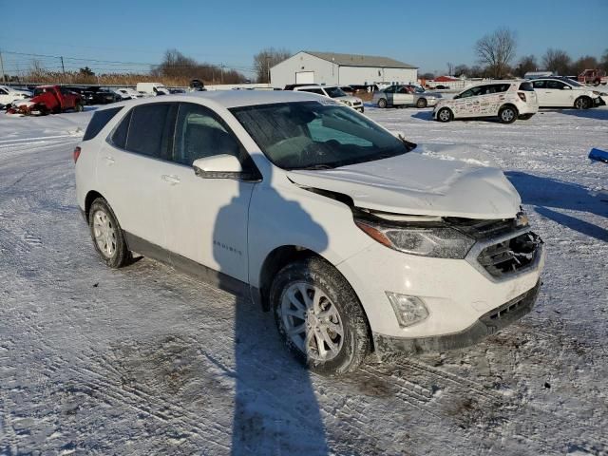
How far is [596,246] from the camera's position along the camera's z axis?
508cm

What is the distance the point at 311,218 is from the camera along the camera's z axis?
289 cm

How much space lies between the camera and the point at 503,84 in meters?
18.1

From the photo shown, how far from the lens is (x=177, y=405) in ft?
9.34

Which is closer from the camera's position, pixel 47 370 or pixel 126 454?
pixel 126 454

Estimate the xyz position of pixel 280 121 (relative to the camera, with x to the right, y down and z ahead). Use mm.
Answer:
(-182, -836, 3727)

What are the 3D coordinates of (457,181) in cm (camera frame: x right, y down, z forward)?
(100, -30, 309)

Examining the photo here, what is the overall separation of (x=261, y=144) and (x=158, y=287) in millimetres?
1927

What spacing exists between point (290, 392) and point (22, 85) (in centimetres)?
6471

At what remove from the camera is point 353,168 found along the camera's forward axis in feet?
10.8

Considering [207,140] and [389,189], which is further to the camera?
[207,140]

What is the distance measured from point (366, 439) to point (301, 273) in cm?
100

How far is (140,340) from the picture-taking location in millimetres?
3572

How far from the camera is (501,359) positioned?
3.21 m

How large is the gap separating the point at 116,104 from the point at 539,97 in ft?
73.4

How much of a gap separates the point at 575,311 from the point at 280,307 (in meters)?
2.37

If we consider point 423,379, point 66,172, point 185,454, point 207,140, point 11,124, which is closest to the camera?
point 185,454

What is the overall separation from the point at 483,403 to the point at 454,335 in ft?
1.56

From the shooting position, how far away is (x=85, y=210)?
5.14 metres

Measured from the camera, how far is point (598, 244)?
5.13 m

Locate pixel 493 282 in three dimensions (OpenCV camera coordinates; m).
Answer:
(1.07, 0.31, 2.70)

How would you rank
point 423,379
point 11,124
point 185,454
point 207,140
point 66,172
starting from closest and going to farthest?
1. point 185,454
2. point 423,379
3. point 207,140
4. point 66,172
5. point 11,124

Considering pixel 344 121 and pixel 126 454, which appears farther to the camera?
pixel 344 121
